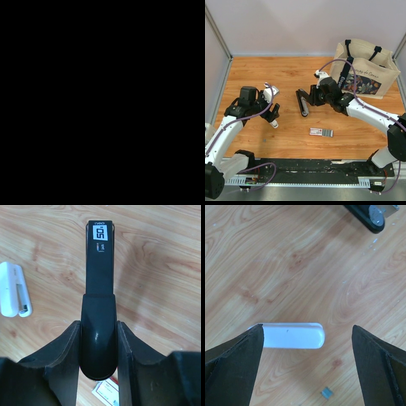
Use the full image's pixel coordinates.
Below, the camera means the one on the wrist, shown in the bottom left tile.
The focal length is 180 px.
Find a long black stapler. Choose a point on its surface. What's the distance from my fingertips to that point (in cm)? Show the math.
Where the fingertips would meet: at (90, 326), depth: about 14.9 cm
Long black stapler: at (99, 288), depth: about 15.2 cm
Ahead = object depth - fingertip depth = 15.2 - 14.9 = 0.3 cm
Right of the fingertips: about 0.8 cm
Down from the fingertips: about -3.1 cm
Distance = sqrt(ahead^2 + right^2 + down^2) = sqrt(0.3^2 + 0.8^2 + (-3.1)^2) = 3.2 cm
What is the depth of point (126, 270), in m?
0.283
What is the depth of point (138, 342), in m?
0.096
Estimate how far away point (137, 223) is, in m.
0.277
